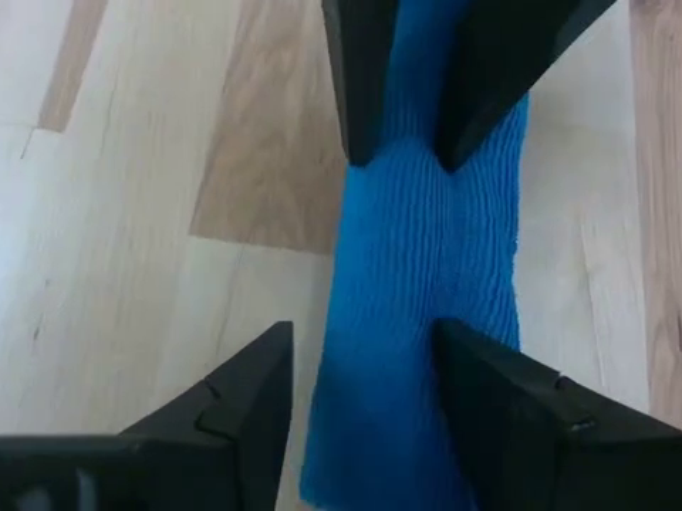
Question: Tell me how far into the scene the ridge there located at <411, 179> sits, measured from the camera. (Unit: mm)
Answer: 125 millimetres.

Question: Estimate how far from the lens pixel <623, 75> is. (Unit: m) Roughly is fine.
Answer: 0.16 metres.

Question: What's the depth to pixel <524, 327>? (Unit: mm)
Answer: 129 millimetres.

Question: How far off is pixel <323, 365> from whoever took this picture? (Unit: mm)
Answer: 111 millimetres.

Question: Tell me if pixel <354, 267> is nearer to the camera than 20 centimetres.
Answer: Yep.

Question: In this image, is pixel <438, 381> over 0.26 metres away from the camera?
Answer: Nope.

